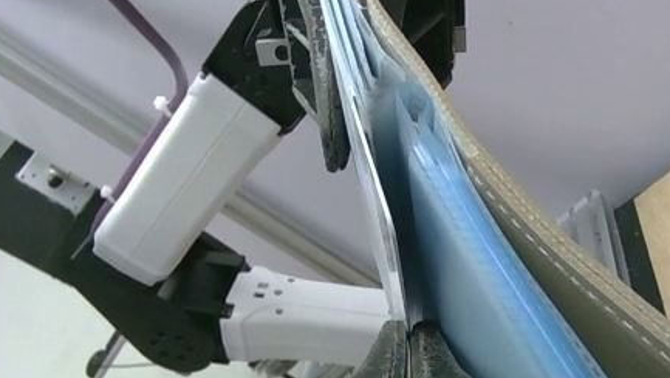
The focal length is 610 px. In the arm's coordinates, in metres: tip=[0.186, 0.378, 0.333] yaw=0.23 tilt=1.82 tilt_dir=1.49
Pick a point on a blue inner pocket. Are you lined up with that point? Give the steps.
Blue inner pocket: pixel (522, 310)
Going straight down, the gripper lands: below the picture
Error right in the picture ≈ 0.037 m
Error up in the picture ≈ -0.041 m, ignoring height (the point only appears above the landing spot because of the viewpoint)
Picture right, in the arm's axes = (cos(yaw), sin(yaw)) = (cos(0.23), sin(0.23)) = (0.974, 0.228)
Picture up, in the arm's axes = (-sin(yaw), cos(yaw)) = (-0.228, 0.974)
Move = error right × picture right + error up × picture up = 0.037 × (0.974, 0.228) + (-0.041) × (-0.228, 0.974) = (0.045, -0.031) m
Target = tip + move = (0.186, 0.378) + (0.045, -0.031) = (0.231, 0.347) m
Length of the move = √(0.045² + (-0.031)²) = 0.055 m
Lined up (within 0.02 m)? 0.055 ≥ 0.02, so no
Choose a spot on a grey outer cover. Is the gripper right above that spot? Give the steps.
Grey outer cover: pixel (653, 343)
Going straight down, the gripper lands: below the picture
Error right in the picture ≈ 0.045 m
Error up in the picture ≈ -0.039 m, ignoring height (the point only appears above the landing spot because of the viewpoint)
Picture right, in the arm's axes = (cos(yaw), sin(yaw)) = (cos(0.23), sin(0.23)) = (0.974, 0.228)
Picture up, in the arm's axes = (-sin(yaw), cos(yaw)) = (-0.228, 0.974)
Move = error right × picture right + error up × picture up = 0.045 × (0.974, 0.228) + (-0.039) × (-0.228, 0.974) = (0.053, -0.028) m
Target = tip + move = (0.186, 0.378) + (0.053, -0.028) = (0.239, 0.350) m
Length of the move = √(0.053² + (-0.028)²) = 0.060 m
Lined up (within 0.02 m)? 0.060 ≥ 0.02, so no
